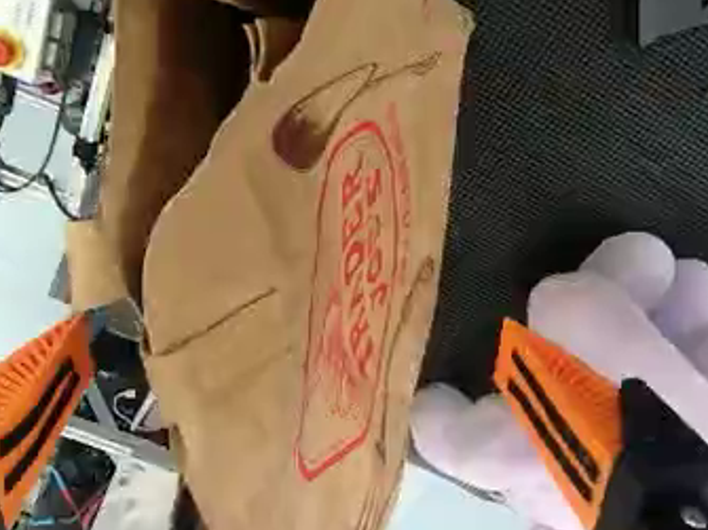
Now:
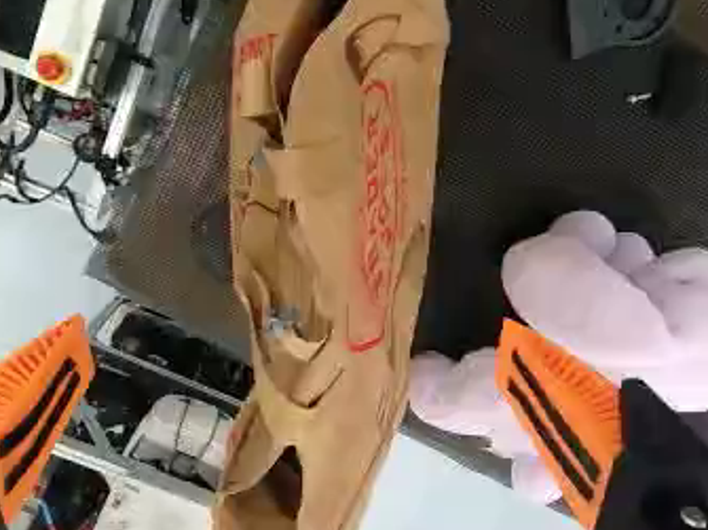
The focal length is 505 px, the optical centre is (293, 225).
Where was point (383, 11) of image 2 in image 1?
[341, 75]
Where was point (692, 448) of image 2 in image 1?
on the gripper
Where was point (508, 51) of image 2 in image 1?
[552, 35]
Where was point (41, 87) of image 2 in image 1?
out of view
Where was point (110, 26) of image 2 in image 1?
out of view
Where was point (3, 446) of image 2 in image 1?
on the gripper
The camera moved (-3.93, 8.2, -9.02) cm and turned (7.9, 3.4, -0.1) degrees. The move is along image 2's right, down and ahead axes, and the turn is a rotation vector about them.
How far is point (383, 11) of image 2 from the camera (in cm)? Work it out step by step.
Match in image 1: (341, 75)
Lens distortion: small
With the camera's turn undone = (341, 75) rotated by (-7.9, -3.4, 0.1) degrees = (310, 149)
Disparity in y = 149 − 11 = 138 px
Pixels from centre = 149 − 225 = -76 px
Depth = (focal length × move down − pixels from centre × move ahead) ÷ disparity = (505 × 8.2 − (-76) × (-9.02)) ÷ 138 = (4141 − 685.52) ÷ 138 = 3455.48 ÷ 138 = 25.0 cm
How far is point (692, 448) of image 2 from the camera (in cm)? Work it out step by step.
Match in image 1: it moves with the camera, so can't triangulate
Depth by eye ≈ 11.6 cm
